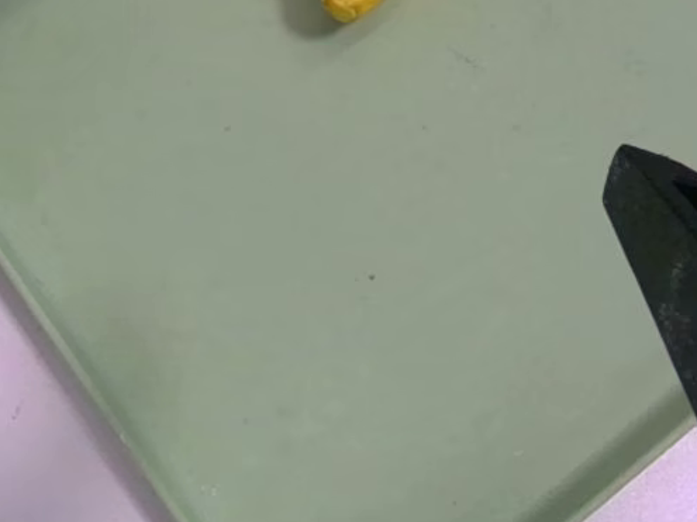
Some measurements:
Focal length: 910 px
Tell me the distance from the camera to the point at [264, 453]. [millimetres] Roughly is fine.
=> 267
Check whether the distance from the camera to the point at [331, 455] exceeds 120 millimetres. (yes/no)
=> yes
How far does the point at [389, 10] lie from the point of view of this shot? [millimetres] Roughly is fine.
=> 306
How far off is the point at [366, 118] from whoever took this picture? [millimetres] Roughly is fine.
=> 296
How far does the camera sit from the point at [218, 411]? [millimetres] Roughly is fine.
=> 268
